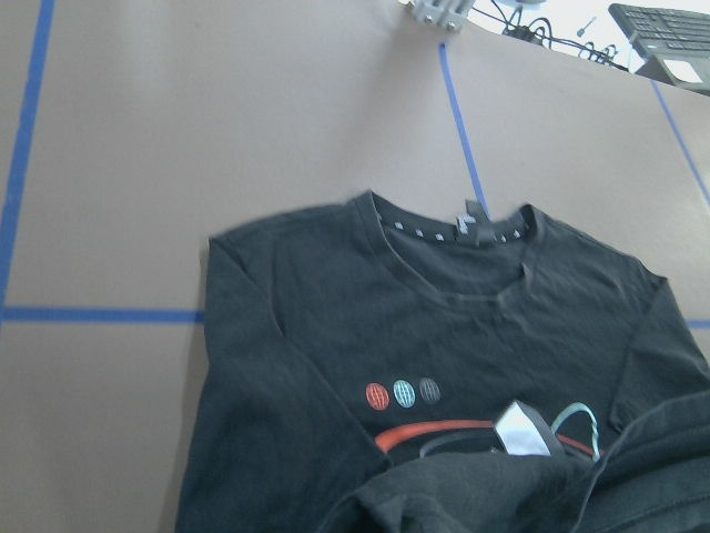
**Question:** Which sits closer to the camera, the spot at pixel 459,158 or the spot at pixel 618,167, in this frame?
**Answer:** The spot at pixel 459,158

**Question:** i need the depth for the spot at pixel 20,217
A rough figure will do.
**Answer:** 34 centimeters

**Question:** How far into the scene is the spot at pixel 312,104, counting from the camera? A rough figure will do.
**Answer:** 49 centimeters

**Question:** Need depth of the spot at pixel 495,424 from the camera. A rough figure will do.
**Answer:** 41 centimeters

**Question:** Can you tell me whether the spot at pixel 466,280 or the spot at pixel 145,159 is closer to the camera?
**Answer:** The spot at pixel 145,159

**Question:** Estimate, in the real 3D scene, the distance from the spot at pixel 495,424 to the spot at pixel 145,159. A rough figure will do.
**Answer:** 35 centimeters

